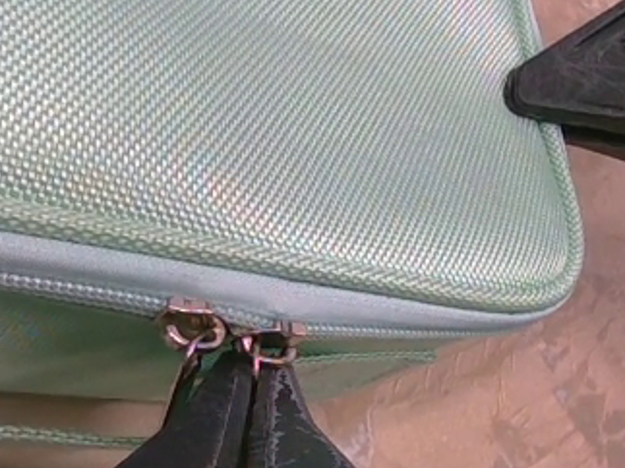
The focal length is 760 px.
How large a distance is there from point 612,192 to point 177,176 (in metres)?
0.318

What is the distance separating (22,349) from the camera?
0.473 feet

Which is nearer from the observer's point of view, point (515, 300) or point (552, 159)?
point (515, 300)

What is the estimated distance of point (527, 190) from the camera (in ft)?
0.608

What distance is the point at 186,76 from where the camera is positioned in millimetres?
135

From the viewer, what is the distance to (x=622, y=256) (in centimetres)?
37.0

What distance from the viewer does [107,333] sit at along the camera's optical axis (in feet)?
0.451

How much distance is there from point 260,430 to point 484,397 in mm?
192

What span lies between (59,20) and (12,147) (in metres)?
0.027

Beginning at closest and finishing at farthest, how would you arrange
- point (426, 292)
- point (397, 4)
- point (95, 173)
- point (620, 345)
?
1. point (95, 173)
2. point (426, 292)
3. point (397, 4)
4. point (620, 345)

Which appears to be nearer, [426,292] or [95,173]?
[95,173]

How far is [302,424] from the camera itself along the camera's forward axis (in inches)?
4.15

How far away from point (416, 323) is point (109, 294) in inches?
2.42

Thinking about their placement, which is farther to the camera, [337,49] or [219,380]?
[337,49]

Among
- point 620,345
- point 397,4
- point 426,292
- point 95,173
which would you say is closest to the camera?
point 95,173

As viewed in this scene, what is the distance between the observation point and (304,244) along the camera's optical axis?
0.134 metres

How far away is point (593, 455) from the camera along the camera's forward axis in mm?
299

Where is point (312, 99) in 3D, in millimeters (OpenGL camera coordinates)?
(0, 27, -152)

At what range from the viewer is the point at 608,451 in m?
0.305

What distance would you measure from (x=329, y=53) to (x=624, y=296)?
0.822 ft

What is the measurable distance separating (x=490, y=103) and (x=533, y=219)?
0.034 m

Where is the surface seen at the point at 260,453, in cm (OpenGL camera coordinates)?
(-0.7, -2.8, -9.4)

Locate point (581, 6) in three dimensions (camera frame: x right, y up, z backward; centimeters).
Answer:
(16.1, 13.6, -45.7)
